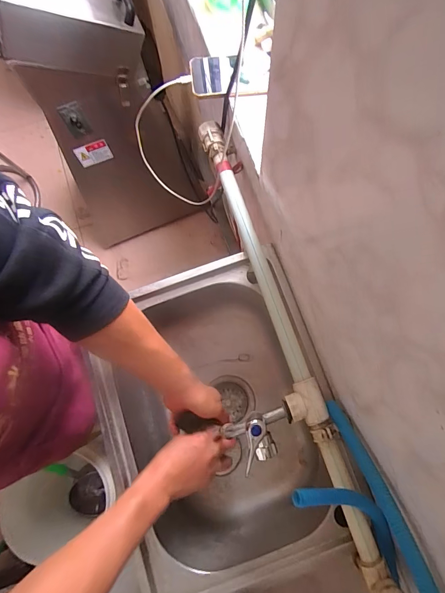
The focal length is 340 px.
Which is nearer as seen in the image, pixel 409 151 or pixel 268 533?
pixel 409 151

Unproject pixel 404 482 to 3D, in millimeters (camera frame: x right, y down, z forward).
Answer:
(187, 189, 332)

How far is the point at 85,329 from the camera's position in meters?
0.433

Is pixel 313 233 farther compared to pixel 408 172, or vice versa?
pixel 313 233

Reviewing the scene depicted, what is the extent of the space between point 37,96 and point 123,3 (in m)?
0.332

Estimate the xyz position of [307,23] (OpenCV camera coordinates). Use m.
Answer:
(0.056, -0.178, 0.212)

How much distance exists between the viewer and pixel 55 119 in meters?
0.996

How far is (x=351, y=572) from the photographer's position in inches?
24.30

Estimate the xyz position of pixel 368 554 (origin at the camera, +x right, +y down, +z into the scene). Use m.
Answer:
(0.187, 0.326, 0.418)

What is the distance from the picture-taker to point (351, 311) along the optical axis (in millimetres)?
321

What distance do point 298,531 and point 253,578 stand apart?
84 mm

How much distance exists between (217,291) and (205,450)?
307 mm

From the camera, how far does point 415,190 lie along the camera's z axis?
16.9 centimetres

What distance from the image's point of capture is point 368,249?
245 millimetres

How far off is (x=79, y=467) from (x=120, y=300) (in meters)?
0.974

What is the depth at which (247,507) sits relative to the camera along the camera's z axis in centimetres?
62.2

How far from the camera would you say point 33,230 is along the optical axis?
32.4cm

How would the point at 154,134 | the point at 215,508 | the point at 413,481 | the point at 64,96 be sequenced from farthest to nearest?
the point at 154,134
the point at 64,96
the point at 215,508
the point at 413,481

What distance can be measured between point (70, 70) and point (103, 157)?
28.1cm

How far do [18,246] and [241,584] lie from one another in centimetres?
51.3

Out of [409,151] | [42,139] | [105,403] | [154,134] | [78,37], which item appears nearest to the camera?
[409,151]

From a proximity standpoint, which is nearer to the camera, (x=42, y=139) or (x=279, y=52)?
(x=279, y=52)

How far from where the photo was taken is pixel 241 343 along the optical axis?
70.1 cm
